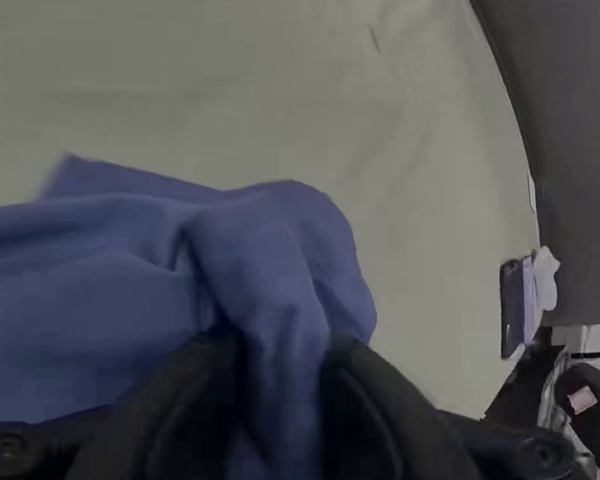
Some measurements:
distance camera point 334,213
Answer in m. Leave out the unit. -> 0.253
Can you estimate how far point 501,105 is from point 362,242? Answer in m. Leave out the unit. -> 0.580
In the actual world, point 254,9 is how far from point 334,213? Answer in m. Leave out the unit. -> 0.186
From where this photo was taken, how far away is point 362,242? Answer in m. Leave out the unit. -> 0.272
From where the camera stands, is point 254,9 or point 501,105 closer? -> point 254,9
